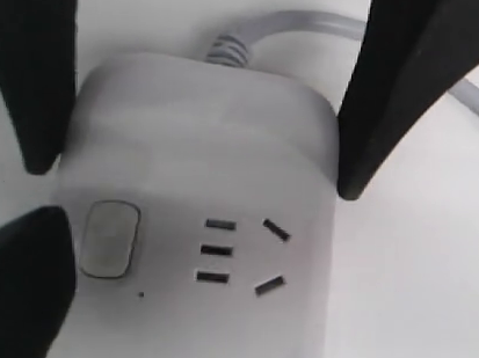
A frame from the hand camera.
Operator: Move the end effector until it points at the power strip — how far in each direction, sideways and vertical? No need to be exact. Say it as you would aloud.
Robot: Twenty-seven millimetres to the left; ten millimetres up
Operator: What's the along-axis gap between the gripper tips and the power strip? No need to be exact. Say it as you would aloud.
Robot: Thirty-six millimetres
